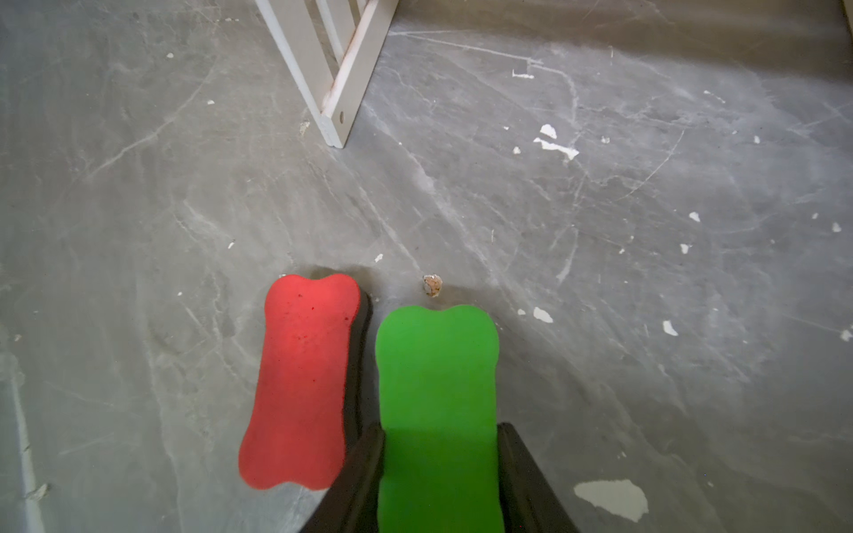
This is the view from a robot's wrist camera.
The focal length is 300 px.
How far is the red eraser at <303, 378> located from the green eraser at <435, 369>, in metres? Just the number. 0.051
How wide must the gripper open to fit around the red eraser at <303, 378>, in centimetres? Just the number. 3.6
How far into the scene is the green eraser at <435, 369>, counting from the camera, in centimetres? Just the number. 9.0
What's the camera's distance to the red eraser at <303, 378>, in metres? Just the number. 0.107
